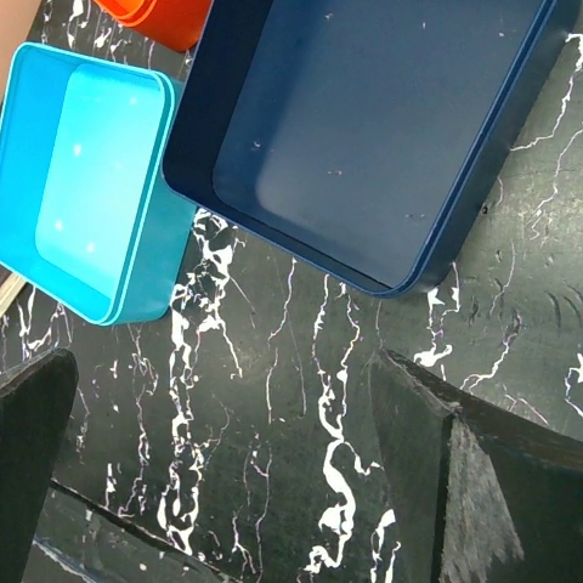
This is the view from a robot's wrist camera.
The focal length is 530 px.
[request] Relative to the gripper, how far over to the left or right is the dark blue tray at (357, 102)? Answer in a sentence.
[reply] Measured sideways from the fingers, the position of the dark blue tray at (357, 102) is 80 millimetres right.
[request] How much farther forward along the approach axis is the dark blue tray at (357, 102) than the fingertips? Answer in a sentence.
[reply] Only counting the approach direction, the dark blue tray at (357, 102) is forward of the fingertip plane by 218 millimetres.
